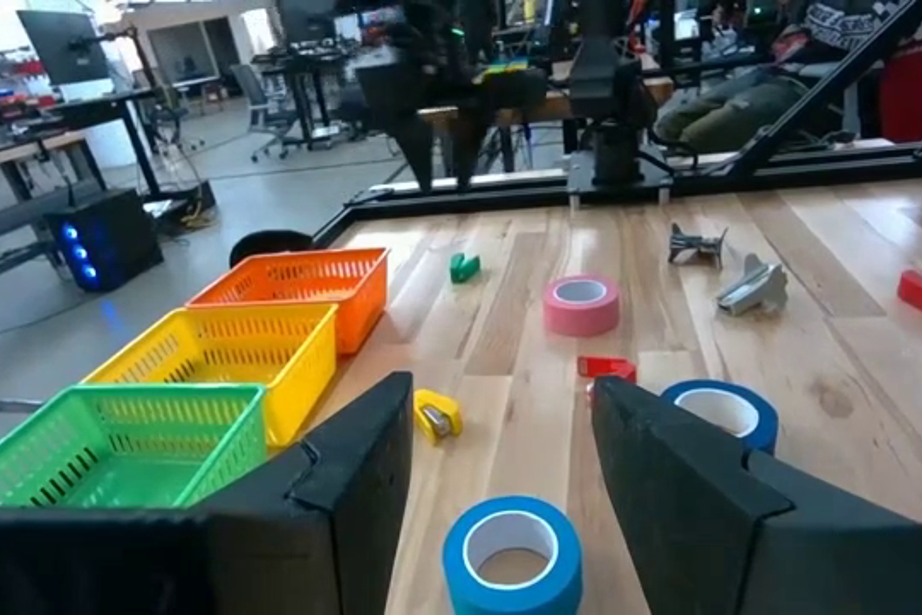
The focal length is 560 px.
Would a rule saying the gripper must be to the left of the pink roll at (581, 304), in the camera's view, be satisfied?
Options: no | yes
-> yes
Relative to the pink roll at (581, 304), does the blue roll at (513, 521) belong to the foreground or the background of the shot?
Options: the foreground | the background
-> the foreground
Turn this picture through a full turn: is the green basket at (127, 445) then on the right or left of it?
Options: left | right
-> left
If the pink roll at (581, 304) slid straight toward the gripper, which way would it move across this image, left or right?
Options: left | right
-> left
